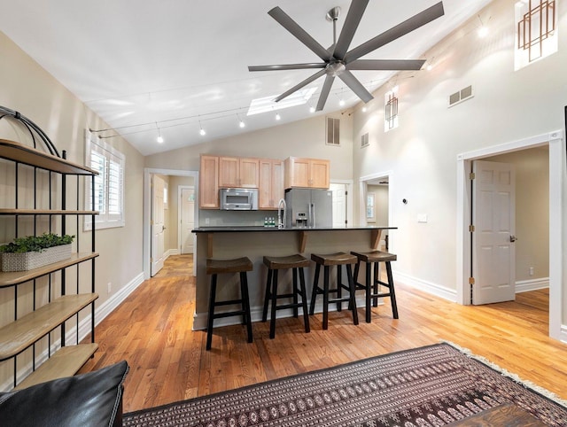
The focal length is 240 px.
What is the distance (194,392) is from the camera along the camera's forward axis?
5.41 ft

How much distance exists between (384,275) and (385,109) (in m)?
3.27

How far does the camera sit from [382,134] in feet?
16.0

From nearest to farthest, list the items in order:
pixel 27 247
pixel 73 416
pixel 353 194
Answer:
1. pixel 73 416
2. pixel 27 247
3. pixel 353 194

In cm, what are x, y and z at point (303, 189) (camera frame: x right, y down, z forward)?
(40, -49, 488)

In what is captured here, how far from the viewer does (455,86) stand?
3418mm

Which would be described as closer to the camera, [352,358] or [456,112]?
[352,358]

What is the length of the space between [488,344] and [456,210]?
177cm

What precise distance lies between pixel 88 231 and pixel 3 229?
0.96m

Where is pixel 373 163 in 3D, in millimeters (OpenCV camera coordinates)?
(1922, -1070, 5164)

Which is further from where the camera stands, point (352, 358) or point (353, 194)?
point (353, 194)

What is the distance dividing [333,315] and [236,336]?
46.9 inches

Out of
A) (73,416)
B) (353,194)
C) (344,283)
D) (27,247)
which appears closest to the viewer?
(73,416)

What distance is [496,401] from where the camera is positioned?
1554mm

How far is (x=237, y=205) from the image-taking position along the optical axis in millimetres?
4645

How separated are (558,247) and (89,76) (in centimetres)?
460

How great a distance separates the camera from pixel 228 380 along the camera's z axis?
1771mm

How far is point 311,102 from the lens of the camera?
4.54 m

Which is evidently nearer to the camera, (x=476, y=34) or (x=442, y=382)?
(x=442, y=382)

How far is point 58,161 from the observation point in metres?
1.61

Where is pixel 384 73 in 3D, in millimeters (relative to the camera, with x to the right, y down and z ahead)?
(1777, -2466, 4270)

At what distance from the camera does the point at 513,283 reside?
3553 millimetres

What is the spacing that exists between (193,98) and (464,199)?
377 cm
